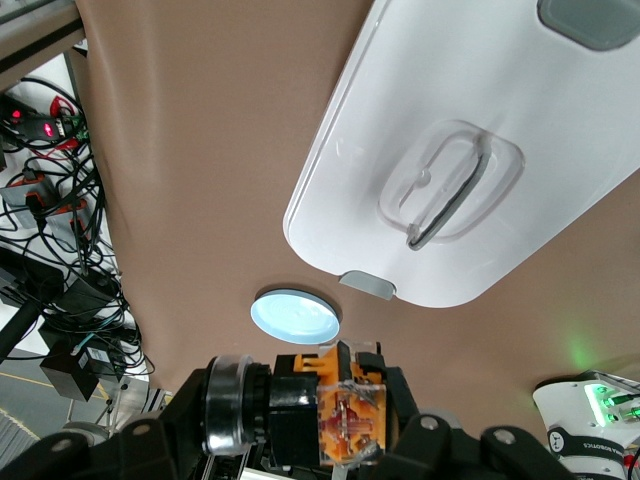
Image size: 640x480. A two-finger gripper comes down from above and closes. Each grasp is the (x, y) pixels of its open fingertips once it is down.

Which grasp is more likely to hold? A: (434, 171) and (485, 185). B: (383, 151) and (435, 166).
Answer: A

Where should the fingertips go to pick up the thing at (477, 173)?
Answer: [[431, 163], [448, 227]]

